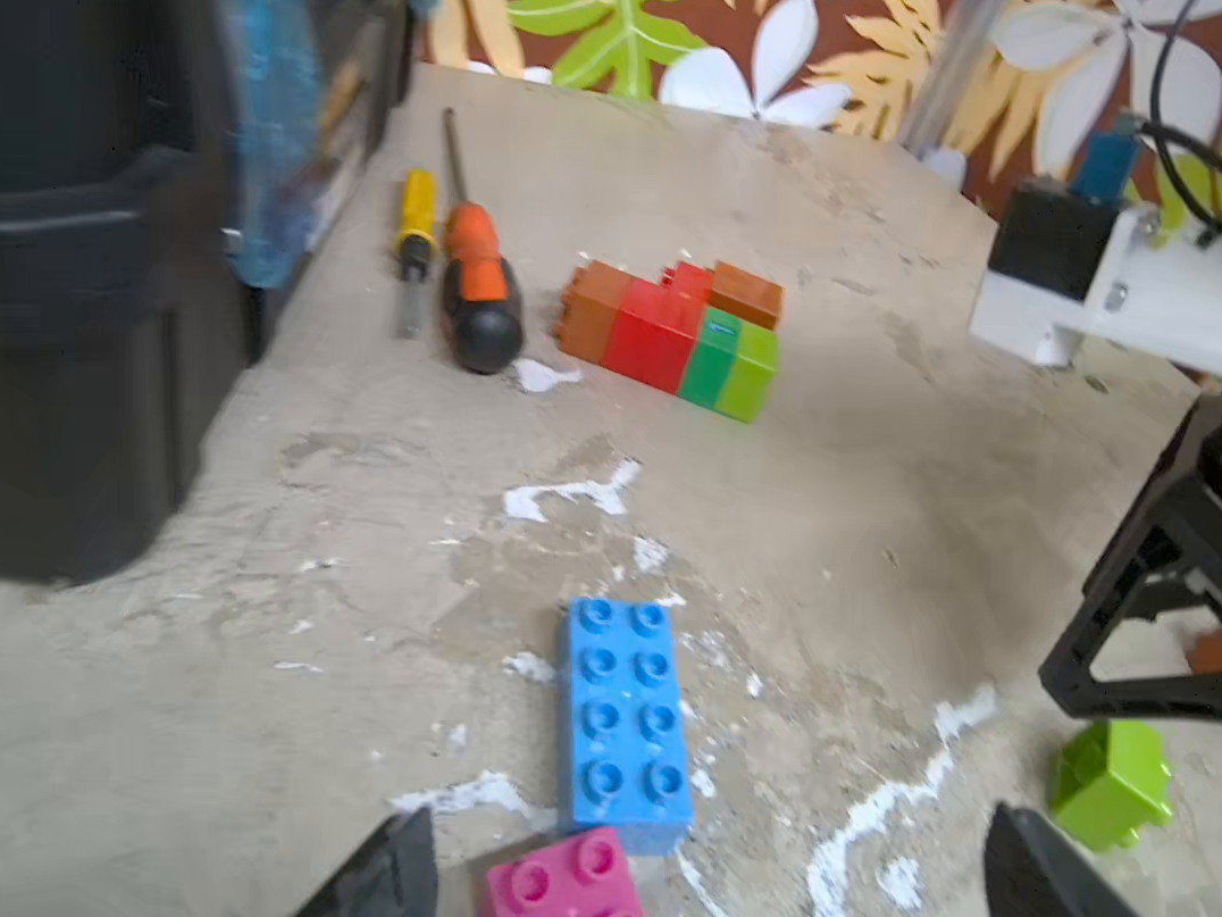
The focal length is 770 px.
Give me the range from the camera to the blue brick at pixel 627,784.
~19.5 cm
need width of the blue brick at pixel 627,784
~3.1 cm
